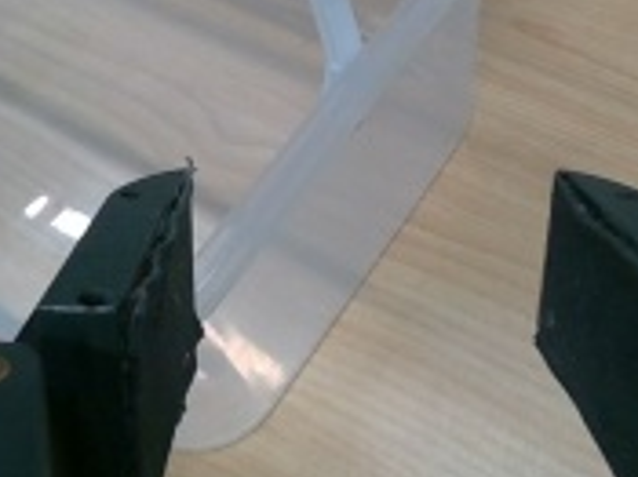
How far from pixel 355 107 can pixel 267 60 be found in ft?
0.476

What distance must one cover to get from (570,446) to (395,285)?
0.073 meters

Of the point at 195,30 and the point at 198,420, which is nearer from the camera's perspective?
the point at 198,420

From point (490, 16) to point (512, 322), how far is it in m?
0.136

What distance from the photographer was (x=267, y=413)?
253 millimetres

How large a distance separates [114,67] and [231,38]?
2.05 inches

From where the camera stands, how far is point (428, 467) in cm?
23.9

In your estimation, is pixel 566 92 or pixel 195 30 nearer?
pixel 566 92

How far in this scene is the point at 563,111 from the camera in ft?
0.972

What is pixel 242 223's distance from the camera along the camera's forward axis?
6.95 inches

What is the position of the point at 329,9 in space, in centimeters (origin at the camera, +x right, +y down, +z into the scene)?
(0.3, -5.9, 19.9)

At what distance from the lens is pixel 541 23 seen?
1.045 ft

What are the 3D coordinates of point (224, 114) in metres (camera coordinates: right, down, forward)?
(-0.038, -0.050, 0.316)

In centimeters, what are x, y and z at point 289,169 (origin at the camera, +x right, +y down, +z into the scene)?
(-0.7, -1.6, 18.4)

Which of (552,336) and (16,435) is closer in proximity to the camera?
(16,435)

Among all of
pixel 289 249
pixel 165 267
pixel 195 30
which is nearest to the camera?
pixel 165 267

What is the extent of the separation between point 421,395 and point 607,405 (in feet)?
0.537

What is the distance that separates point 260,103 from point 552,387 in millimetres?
154

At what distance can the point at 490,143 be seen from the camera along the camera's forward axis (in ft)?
0.961

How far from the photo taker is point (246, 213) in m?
0.177

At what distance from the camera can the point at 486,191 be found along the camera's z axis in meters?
0.283

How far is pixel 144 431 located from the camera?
78 mm

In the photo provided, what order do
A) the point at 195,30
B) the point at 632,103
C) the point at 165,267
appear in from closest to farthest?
the point at 165,267, the point at 632,103, the point at 195,30
